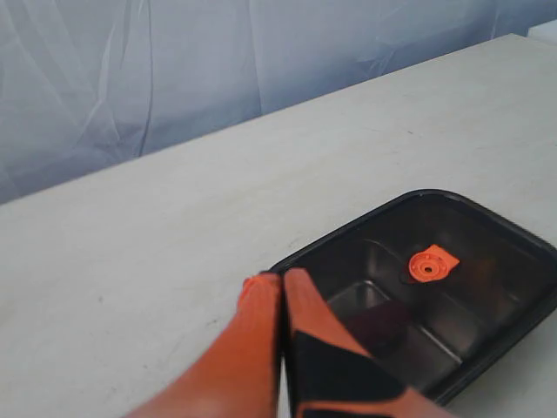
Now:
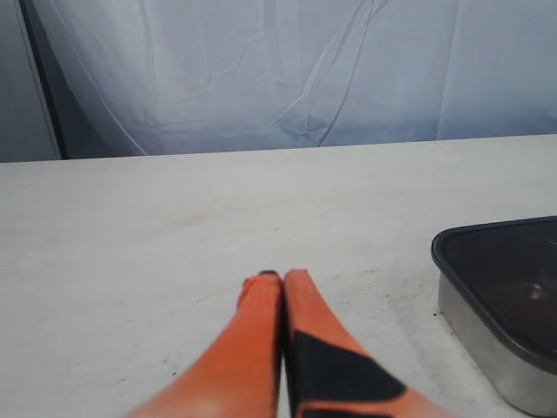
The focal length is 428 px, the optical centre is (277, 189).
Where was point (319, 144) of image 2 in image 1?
[141, 149]
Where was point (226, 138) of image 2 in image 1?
[21, 174]
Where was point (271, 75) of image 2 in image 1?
[50, 88]
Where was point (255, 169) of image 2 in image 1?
[64, 212]
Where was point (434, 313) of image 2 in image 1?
hidden
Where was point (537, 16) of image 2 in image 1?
out of view
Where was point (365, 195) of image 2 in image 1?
[197, 213]
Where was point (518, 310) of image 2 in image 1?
[356, 330]
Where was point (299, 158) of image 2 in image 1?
[117, 180]
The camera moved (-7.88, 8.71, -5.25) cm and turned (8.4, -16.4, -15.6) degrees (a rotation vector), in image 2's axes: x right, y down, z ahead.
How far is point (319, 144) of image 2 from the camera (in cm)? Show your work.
Match in image 1: (141, 149)
Lens distortion: small
Without the rotation = (141, 149) rotated by (-8.4, 16.4, 15.6) degrees = (274, 195)
Disparity in y = 195 - 144 = 51 px
Pixels from centre = 195 - 189 = 6 px
Depth = (focal length × move down - pixels from centre × move ahead) / disparity = (428 × 8.71 - 6 × (-5.25)) / 51 = (3727.88 - (-31.5)) / 51 = 3759.38 / 51 = 73.7 cm
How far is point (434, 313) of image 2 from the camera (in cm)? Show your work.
Match in image 1: hidden, so can't triangulate
Depth by eye ≈ 37.2 cm
